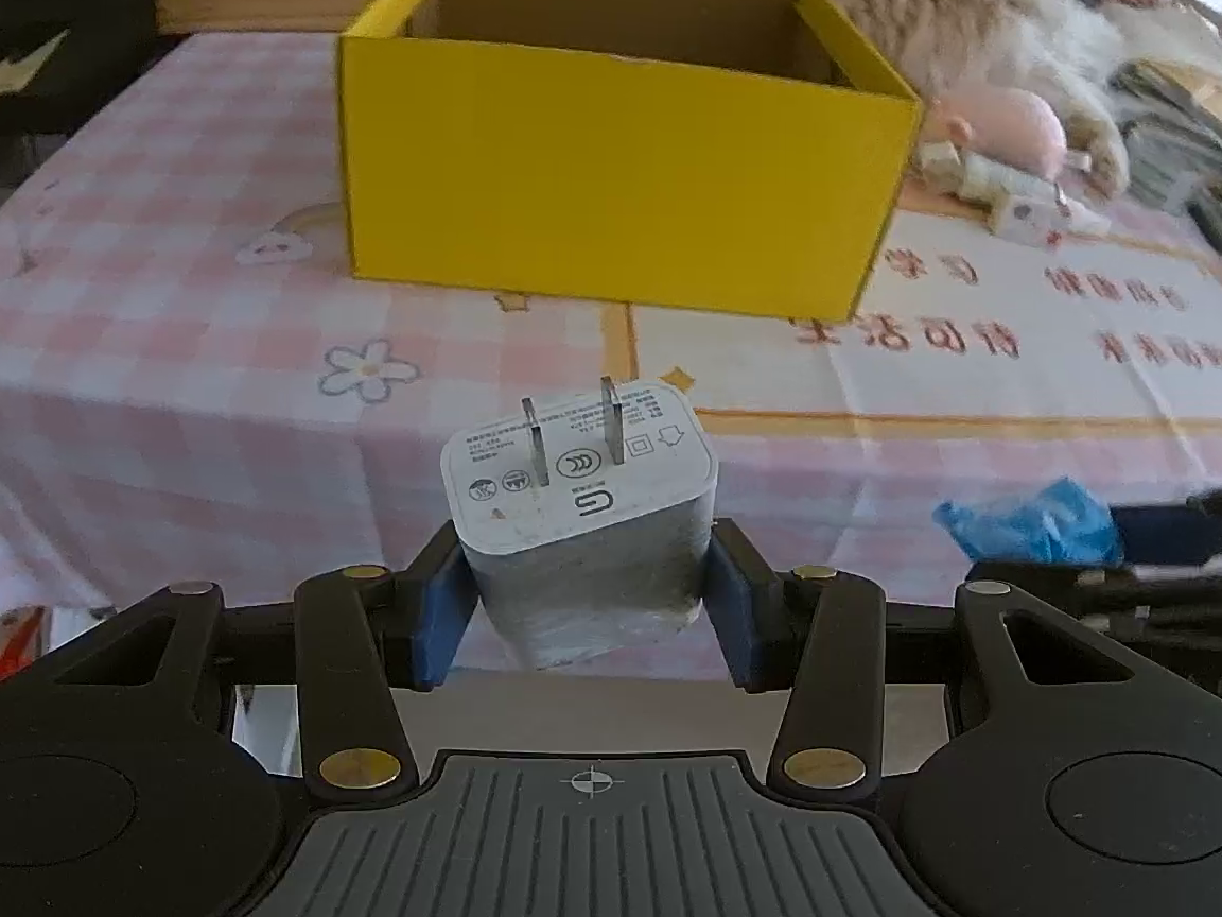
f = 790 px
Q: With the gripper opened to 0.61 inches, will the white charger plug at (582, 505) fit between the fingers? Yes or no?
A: no
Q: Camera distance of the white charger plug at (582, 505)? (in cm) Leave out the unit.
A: 11.3
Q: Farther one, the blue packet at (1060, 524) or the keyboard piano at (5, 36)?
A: keyboard piano
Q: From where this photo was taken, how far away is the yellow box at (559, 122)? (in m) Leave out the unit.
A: 0.299
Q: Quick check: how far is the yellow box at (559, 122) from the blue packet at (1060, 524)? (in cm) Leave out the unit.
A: 22.6
